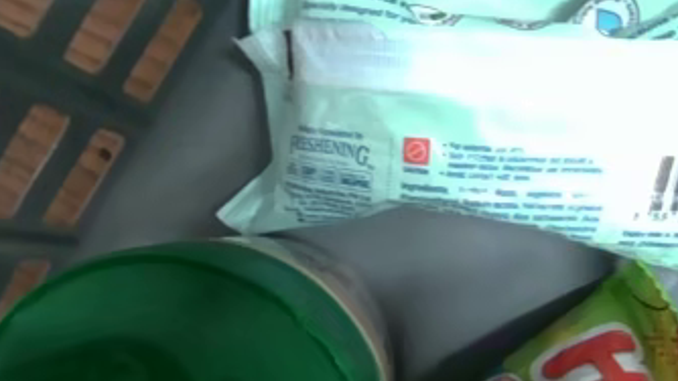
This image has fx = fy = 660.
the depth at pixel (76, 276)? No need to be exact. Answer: 9 cm
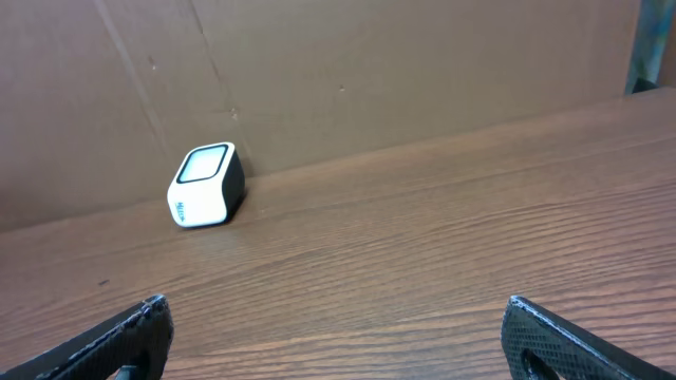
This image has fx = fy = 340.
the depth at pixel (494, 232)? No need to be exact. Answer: 36 cm
